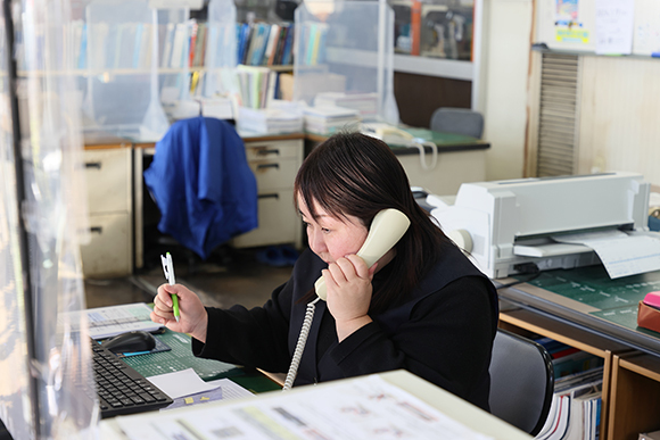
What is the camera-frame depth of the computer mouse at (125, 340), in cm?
161.4
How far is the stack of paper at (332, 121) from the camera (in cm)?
481.6
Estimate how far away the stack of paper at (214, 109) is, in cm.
473.4
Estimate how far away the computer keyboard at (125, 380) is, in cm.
127.3
